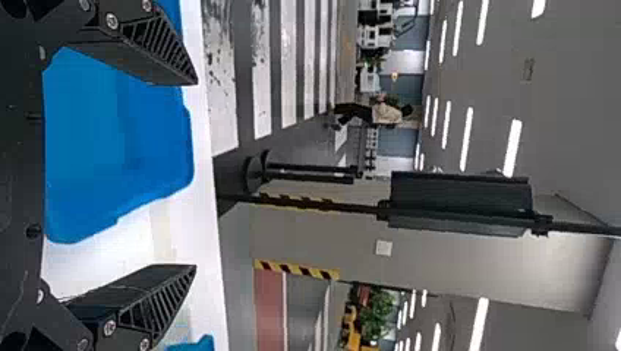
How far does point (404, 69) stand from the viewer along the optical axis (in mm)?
11654

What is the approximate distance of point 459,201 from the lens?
169.4 centimetres

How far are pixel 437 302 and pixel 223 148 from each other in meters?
6.001

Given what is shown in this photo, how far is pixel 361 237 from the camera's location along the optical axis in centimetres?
263.1

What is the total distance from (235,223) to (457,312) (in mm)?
4672

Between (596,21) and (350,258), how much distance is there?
2825 millimetres

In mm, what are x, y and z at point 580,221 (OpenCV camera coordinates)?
(1982, 348, 2306)

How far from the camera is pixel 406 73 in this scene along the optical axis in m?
11.709

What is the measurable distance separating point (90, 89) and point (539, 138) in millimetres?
4002

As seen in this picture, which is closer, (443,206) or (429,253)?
(443,206)

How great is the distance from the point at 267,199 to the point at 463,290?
5.885ft

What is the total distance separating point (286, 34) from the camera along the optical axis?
132.49 inches

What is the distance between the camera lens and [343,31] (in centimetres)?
683.3

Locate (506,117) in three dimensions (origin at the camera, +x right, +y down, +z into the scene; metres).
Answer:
(2.647, -0.770, 4.270)

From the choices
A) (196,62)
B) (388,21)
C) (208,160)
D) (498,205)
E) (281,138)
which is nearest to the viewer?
(196,62)

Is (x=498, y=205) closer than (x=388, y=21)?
Yes

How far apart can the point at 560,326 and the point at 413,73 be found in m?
10.402

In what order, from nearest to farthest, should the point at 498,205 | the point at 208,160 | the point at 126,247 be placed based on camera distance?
the point at 126,247, the point at 208,160, the point at 498,205

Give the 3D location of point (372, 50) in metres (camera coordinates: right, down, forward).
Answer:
(1.886, -3.791, 9.644)

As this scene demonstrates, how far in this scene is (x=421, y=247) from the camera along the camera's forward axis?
2.527 m

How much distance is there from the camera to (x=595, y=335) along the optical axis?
7.446ft

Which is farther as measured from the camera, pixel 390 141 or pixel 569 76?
pixel 390 141

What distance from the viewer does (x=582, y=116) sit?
265.1 centimetres
